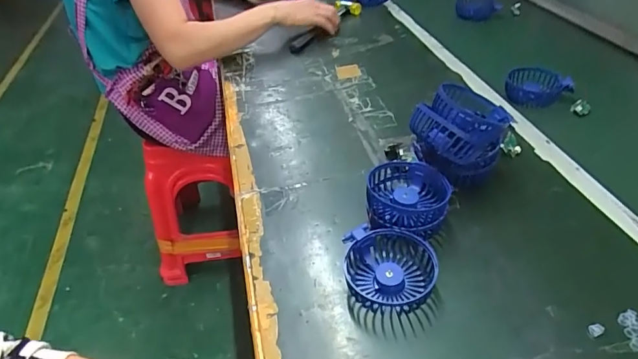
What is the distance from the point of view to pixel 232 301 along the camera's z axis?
1.209 m

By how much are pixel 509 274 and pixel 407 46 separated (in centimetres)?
49.4

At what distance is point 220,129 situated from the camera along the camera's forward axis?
1008 mm

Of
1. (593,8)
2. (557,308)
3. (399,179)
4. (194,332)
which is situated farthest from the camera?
(593,8)

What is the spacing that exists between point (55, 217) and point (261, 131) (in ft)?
3.988

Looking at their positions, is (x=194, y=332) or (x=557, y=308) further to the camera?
(x=194, y=332)

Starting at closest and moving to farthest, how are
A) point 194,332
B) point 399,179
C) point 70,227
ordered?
point 399,179 < point 194,332 < point 70,227

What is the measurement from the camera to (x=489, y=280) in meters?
0.433

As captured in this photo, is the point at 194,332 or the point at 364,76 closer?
the point at 364,76

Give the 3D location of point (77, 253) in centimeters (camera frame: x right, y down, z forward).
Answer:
(-74.1, 22.8, 132.3)

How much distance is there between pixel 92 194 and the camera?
1605 millimetres

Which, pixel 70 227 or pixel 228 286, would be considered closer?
pixel 228 286

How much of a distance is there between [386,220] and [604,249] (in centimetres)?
22.4

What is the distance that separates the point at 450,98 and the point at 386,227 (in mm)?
173

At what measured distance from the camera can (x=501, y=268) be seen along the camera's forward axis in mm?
442

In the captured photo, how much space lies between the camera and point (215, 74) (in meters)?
0.965

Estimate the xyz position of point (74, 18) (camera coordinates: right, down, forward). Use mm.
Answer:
(-443, -291, 778)

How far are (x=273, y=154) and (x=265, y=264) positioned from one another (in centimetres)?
19.5

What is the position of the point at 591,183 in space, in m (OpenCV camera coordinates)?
(0.332, 0.005, 0.524)

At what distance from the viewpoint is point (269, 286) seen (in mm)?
445

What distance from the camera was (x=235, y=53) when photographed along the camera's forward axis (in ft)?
2.836

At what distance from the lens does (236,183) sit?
0.575m

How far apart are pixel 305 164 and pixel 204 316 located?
0.793 meters
